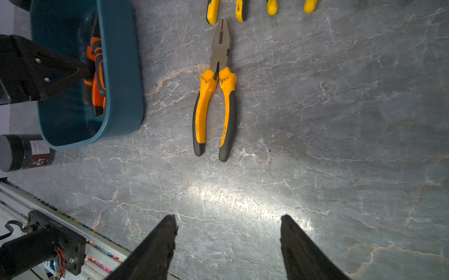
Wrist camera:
How far do the arm's fingertips sit from the pliers at (209,77)? A rough figure will do.
=> approx. 16 centimetres
How far in front of the end effector tip, along its axis, is the white label? A rough figure will do.
=> approx. 21 centimetres
Is the white label on the gripper's right or left side?
=> left
